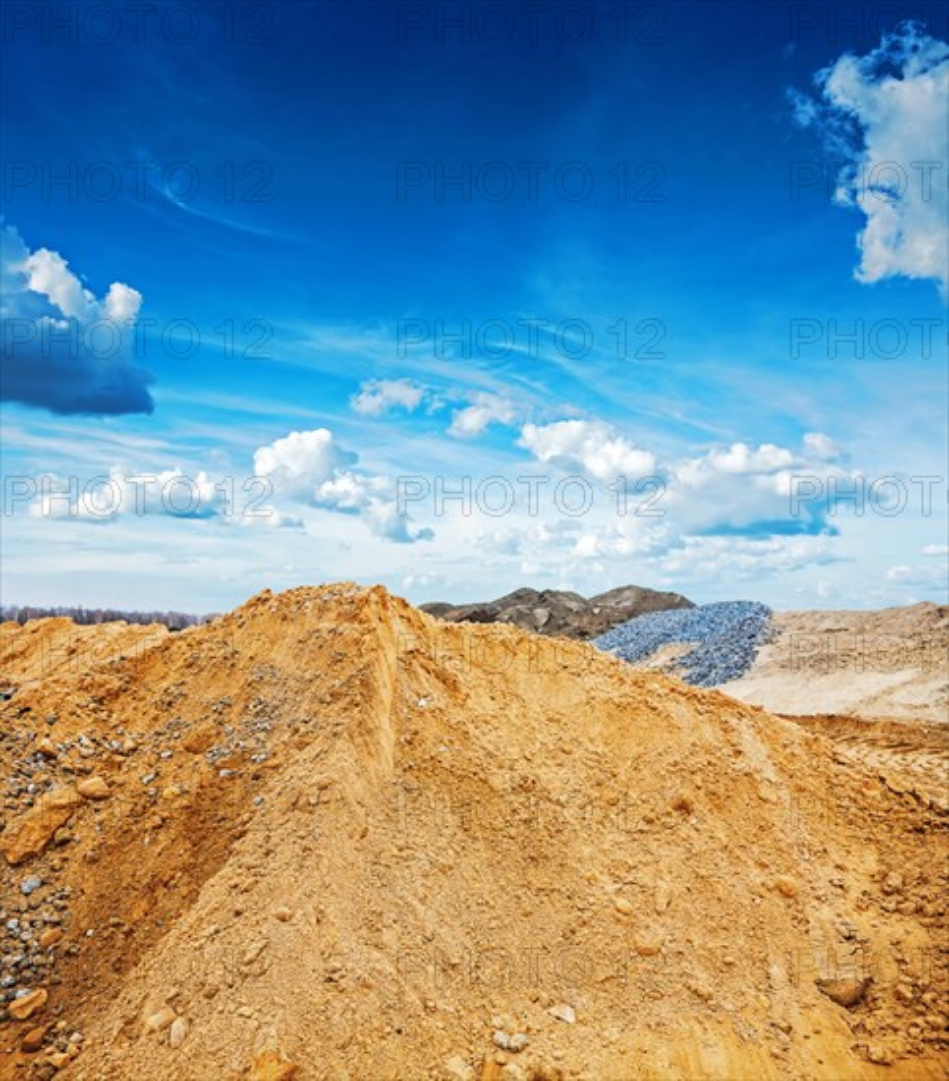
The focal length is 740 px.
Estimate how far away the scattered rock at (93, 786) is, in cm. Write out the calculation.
Edge pixels: (76, 788), (110, 788)
Real size ≈ 34.3 cm
Apparent size = 110 - 76 = 34 px
Distance from the camera = focal length · real size / apparent size = 740 · 34.3 / 34 = 746.5 cm
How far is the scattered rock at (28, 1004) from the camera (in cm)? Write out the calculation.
Edge pixels: (9, 1016), (47, 992)
Real size ≈ 37.5 cm
Apparent size = √((47 - 9)² + (1016 - 992)²) = 45 px
Distance from the camera = focal length · real size / apparent size = 740 · 37.5 / 45 = 616.7 cm
